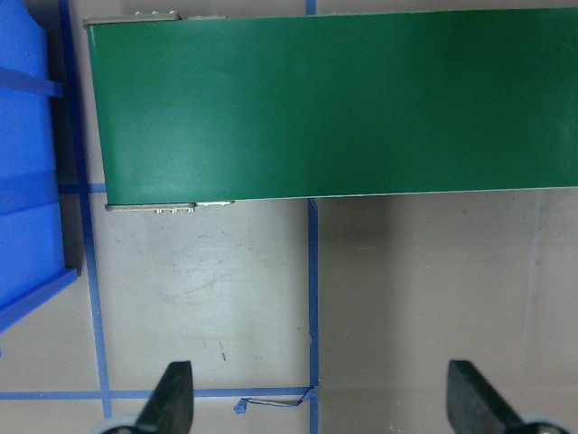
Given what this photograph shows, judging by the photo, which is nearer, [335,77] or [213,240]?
[335,77]

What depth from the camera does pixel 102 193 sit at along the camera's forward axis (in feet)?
1.44

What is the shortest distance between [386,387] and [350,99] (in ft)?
1.07

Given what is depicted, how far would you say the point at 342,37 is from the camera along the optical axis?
13.70 inches

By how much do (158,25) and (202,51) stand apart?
40mm

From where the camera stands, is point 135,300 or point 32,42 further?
point 135,300

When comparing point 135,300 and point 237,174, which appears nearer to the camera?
point 237,174

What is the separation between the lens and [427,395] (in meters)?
0.49

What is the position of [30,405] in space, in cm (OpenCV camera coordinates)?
(-30.3, 21.7, 48.4)

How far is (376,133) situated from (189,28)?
179mm

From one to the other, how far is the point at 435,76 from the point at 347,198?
0.15 meters

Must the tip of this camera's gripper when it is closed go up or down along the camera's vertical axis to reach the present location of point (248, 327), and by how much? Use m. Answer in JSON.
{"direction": "down", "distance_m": 0.065}

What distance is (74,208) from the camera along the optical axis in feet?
1.45

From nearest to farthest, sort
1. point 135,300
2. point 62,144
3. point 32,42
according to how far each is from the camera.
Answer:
1. point 32,42
2. point 62,144
3. point 135,300

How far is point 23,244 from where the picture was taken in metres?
0.37

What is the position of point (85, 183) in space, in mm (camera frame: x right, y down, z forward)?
(-215, -36, 437)

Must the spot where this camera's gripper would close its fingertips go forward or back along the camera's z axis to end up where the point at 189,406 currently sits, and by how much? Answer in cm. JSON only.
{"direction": "back", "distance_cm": 1.9}

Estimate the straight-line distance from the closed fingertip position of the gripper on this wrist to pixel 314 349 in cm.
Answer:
32.7

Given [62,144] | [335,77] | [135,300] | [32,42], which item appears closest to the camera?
[335,77]

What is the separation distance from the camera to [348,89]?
35.6cm

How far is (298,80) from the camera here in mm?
354

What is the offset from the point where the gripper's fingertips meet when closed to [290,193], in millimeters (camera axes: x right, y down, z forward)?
(-13, -80, 208)

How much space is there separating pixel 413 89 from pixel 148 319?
1.186 feet

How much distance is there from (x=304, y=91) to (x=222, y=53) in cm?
7.5

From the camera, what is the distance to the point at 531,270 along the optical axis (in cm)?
45.9

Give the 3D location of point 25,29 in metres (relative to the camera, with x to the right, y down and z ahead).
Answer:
(-0.235, -0.167, 0.368)

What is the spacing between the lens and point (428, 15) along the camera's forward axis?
13.59 inches
